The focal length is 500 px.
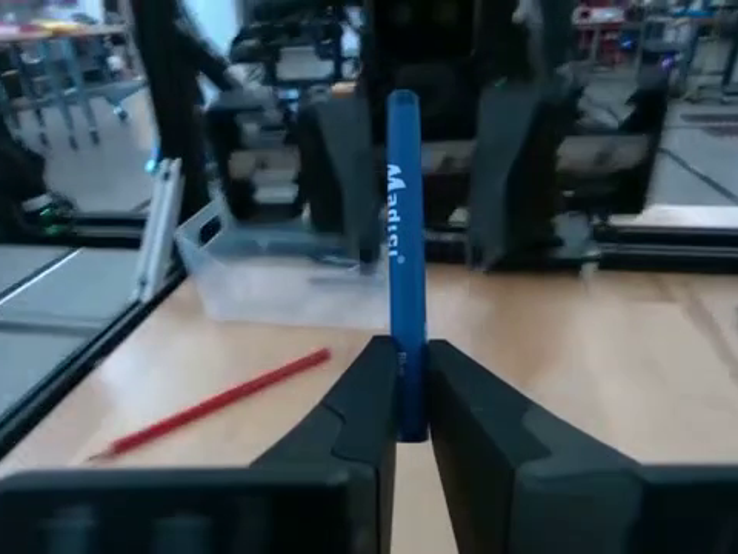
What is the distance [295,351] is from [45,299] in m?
2.174

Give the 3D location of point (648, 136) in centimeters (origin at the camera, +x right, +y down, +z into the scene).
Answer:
(11.8, -5.9, 20.8)

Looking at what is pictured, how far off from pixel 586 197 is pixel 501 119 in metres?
0.071

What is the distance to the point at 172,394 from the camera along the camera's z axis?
0.358 meters

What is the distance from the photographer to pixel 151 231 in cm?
50.0

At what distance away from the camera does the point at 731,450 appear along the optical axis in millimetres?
290

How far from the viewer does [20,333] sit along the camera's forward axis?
1889 mm

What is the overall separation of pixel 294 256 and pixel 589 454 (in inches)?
19.87

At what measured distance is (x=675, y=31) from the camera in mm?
4768

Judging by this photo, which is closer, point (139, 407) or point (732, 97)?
point (139, 407)

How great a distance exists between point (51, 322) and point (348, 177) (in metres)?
2.161

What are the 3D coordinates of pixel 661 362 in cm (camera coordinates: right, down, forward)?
(21.7, 6.3, 36.4)

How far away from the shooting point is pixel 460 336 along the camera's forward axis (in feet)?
1.333

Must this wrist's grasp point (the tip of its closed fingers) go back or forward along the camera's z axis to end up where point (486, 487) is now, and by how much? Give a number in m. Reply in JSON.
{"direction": "back", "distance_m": 0.040}

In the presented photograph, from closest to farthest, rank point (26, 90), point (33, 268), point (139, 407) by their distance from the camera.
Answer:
point (139, 407)
point (33, 268)
point (26, 90)

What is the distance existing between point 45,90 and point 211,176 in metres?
4.358

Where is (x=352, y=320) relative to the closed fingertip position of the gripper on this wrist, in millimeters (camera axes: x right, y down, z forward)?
(-25, 19, 320)

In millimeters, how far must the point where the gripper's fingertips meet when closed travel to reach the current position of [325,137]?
116

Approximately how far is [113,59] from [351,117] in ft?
16.529

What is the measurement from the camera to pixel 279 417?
0.332m

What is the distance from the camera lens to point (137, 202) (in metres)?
2.935

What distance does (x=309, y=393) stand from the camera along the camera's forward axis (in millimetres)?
353

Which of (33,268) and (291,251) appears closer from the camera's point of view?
(291,251)

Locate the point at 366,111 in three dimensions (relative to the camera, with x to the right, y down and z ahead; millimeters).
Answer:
(-1, -62, 187)

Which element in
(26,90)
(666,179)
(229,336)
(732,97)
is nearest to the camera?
(229,336)

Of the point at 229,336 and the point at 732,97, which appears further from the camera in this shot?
the point at 732,97

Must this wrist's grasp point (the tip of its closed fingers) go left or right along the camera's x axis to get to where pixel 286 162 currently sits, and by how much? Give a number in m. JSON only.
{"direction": "left", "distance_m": 0.048}
